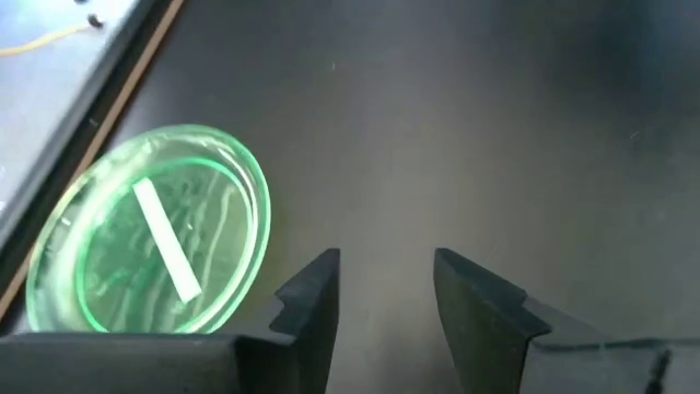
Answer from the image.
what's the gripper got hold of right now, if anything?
nothing, the jaws are empty

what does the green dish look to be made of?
clear green plastic or glass

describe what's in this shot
A clear green plate with a white strip on it lies on a dark surface, with two black gripper fingers at the bottom of the view.

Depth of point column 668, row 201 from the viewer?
0.175 metres

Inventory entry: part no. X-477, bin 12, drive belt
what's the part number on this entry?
The part number is X-477.

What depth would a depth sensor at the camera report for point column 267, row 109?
0.257 metres

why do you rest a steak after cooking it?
Resting lets the juices settle back into the meat so fewer run out when you cut it.

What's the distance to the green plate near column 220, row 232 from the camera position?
0.220 metres

